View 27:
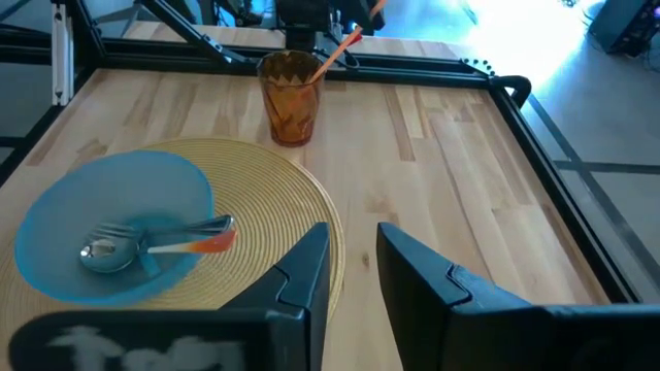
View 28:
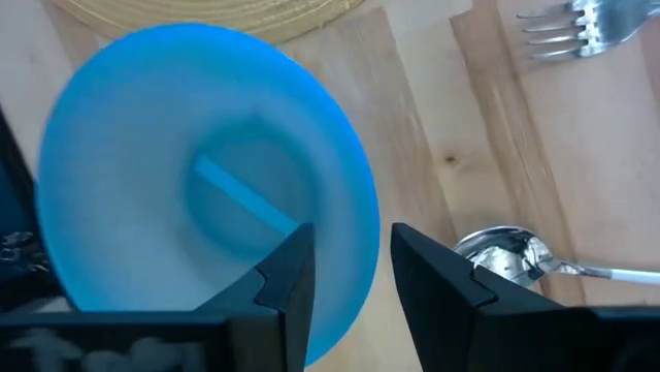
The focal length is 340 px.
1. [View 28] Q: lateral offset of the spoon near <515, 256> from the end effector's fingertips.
9.2cm right
